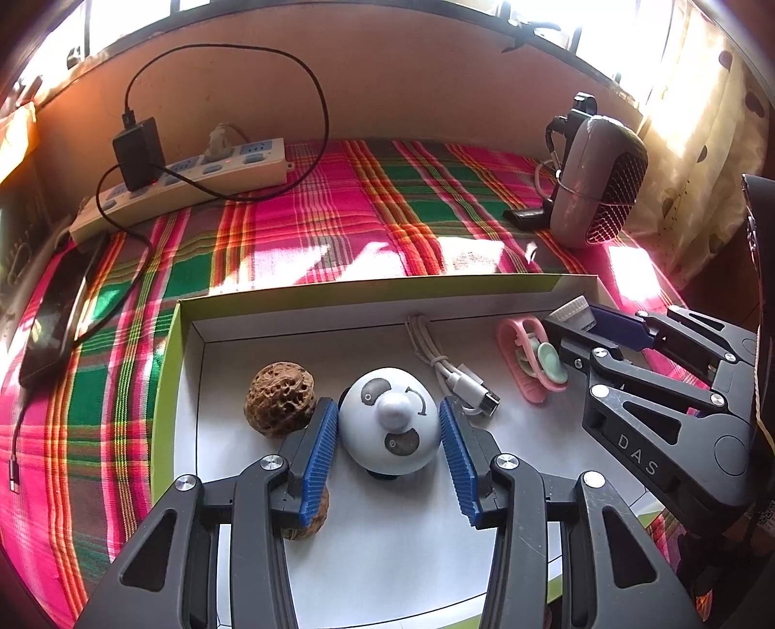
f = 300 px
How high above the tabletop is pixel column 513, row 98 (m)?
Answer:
0.096 metres
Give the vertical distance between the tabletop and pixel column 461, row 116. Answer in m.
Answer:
0.046 metres
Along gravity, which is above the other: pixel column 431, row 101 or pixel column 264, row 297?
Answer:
pixel column 431, row 101
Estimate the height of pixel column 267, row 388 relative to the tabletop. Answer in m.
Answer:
0.030 metres
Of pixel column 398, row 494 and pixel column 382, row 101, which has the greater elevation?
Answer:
pixel column 382, row 101
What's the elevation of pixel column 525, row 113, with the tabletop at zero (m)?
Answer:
0.077 metres
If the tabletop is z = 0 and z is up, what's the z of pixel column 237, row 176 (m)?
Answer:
0.018 metres
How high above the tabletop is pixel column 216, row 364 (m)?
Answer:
0.000 metres
